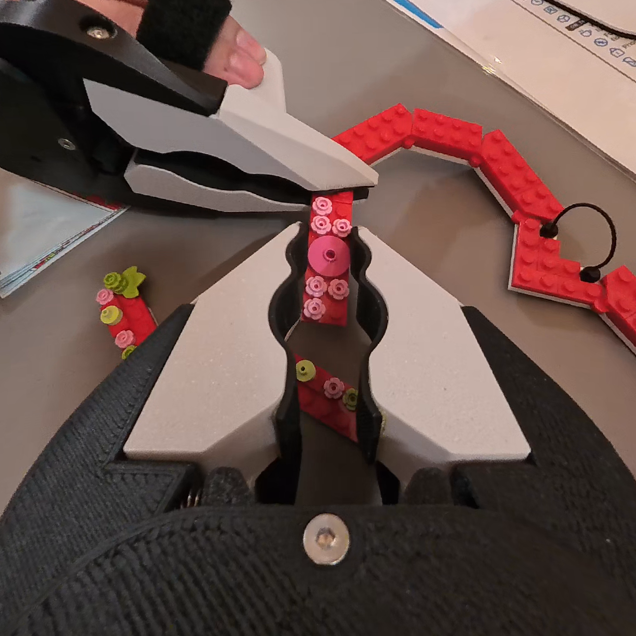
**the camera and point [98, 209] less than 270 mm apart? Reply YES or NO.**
YES

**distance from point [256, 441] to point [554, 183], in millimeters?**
Close to 175 mm.

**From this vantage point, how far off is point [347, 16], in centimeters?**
The camera is 22.6 cm from point [347, 16].

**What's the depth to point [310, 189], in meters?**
Somewhere near 0.145 m.

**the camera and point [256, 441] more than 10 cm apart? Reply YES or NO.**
NO

